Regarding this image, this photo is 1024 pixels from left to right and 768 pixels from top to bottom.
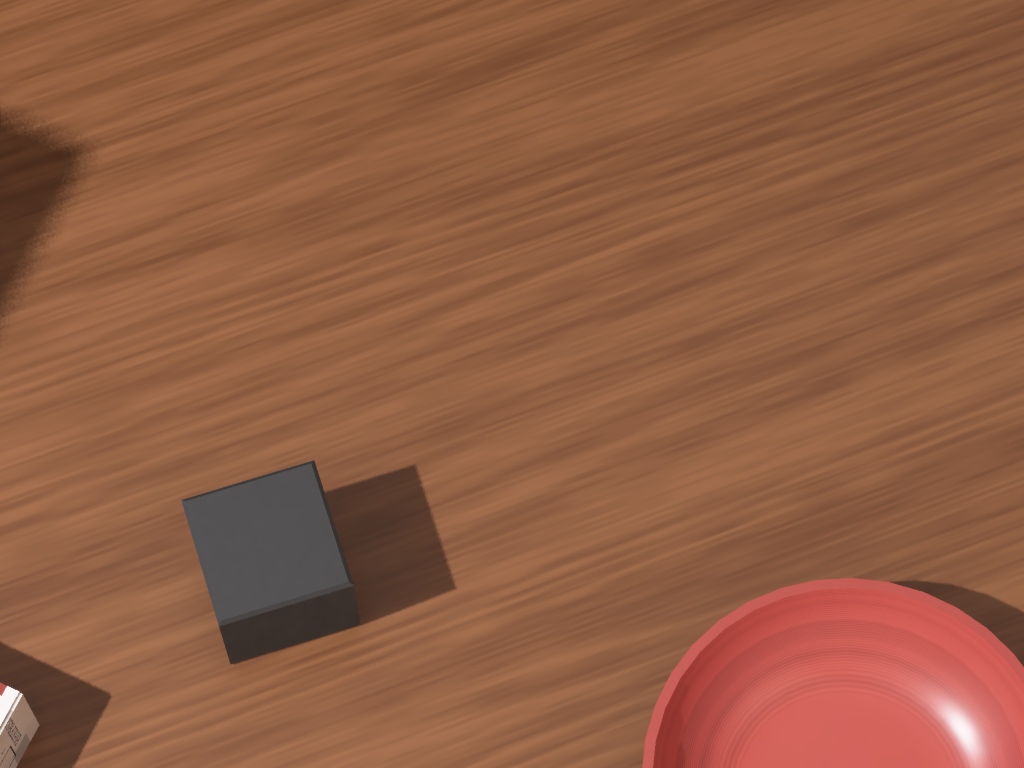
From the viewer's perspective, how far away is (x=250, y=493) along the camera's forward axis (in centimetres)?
89.9

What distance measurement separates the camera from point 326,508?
0.898m

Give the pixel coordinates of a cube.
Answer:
(272, 562)

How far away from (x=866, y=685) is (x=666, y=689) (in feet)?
0.208

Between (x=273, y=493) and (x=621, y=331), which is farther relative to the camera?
(x=621, y=331)

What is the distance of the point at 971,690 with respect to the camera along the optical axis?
905 mm

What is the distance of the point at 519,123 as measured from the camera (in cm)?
98.7

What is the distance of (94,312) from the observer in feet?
3.163

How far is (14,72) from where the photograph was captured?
3.264 ft

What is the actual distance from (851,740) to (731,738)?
0.035 m

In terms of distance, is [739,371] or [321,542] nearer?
[321,542]

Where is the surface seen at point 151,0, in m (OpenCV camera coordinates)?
(-0.116, -0.123, 1.004)

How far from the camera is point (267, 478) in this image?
90.1 cm

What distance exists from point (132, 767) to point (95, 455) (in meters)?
0.098

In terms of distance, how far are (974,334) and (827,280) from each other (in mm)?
48

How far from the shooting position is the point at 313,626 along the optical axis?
0.913 m

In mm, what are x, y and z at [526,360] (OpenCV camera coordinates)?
(4, -7, 957)
